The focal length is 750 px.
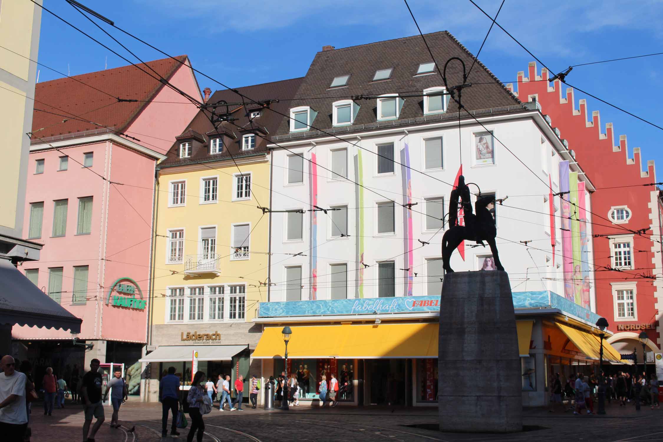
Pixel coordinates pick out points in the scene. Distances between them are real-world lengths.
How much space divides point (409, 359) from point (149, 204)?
17045mm

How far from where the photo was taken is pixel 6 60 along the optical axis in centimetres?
1955

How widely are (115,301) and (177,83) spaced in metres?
14.3

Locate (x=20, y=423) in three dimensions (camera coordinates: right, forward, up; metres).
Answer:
(-4.07, 9.84, -2.65)

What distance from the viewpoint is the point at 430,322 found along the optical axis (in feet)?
114

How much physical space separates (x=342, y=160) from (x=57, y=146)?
15.7 meters

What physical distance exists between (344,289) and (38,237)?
56.3 feet

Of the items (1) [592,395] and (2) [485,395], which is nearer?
(2) [485,395]

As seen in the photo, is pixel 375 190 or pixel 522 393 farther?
pixel 375 190

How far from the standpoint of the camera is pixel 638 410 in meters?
29.8

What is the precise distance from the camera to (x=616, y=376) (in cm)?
4291

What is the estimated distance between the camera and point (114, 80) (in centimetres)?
4672

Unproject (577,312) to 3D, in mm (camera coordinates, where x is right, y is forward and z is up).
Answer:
(11961, 36625, -4445)

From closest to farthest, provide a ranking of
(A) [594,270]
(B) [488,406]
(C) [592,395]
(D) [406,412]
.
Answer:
1. (B) [488,406]
2. (D) [406,412]
3. (C) [592,395]
4. (A) [594,270]

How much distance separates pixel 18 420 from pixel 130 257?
103ft

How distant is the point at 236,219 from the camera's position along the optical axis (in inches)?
1587

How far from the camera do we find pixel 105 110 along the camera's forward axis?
43.1 m

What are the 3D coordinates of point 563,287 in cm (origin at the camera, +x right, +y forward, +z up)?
(1160, 3762, -333)

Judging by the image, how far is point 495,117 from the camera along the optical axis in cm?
3544

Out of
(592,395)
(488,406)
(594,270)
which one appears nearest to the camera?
(488,406)

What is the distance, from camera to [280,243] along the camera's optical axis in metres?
39.2

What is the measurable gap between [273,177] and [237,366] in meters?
10.0
